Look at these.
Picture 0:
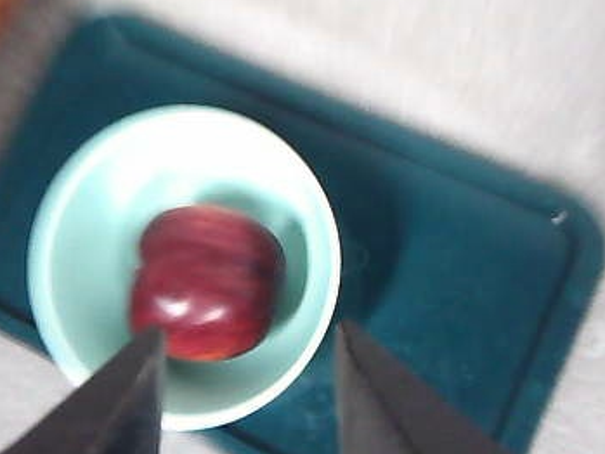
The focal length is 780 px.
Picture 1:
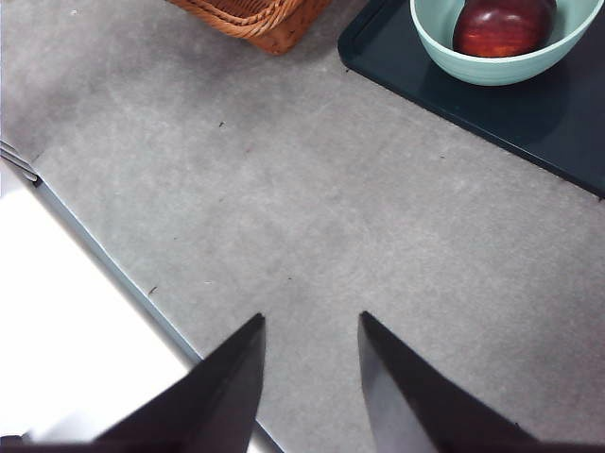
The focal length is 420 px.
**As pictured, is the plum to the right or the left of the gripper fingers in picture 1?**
right

